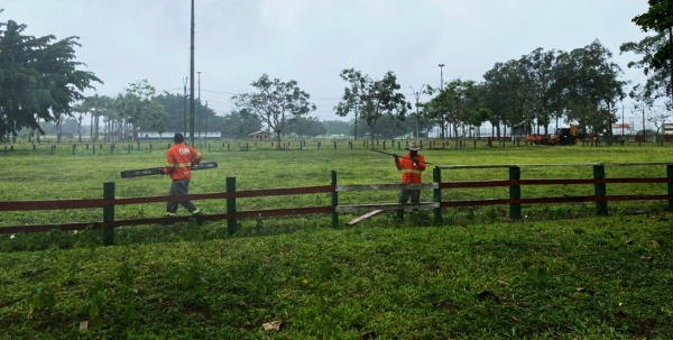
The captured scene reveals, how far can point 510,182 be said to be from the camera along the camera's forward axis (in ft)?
27.7

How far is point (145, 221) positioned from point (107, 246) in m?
0.64

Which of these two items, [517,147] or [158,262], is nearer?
[158,262]

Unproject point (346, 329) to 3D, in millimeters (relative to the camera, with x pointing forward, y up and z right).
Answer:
(3916, -1367, 82)

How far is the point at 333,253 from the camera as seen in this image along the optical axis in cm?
628

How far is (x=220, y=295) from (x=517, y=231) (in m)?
5.03

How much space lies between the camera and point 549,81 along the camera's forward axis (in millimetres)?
71750

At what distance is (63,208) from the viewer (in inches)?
266

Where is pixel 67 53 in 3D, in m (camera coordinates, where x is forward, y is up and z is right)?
(37.19, 9.51, -21.89)

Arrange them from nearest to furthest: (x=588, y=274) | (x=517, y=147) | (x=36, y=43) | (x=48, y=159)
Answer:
1. (x=588, y=274)
2. (x=48, y=159)
3. (x=36, y=43)
4. (x=517, y=147)

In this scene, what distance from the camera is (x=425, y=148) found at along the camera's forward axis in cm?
4662

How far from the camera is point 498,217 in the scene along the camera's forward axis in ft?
30.3

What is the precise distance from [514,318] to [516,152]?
38.4 m

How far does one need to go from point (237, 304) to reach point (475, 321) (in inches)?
88.3

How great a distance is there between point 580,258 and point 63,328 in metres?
5.81

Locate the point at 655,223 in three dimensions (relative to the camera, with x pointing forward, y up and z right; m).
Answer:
(7.92, -0.93, 5.54)

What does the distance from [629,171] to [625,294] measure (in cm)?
1560

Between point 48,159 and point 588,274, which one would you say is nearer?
point 588,274

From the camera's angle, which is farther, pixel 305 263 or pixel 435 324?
pixel 305 263

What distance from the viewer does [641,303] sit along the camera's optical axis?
4.37m

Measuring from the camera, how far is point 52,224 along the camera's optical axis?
273 inches

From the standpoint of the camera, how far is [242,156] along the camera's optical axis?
34.6m

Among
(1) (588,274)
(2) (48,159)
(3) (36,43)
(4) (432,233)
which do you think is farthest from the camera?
(3) (36,43)
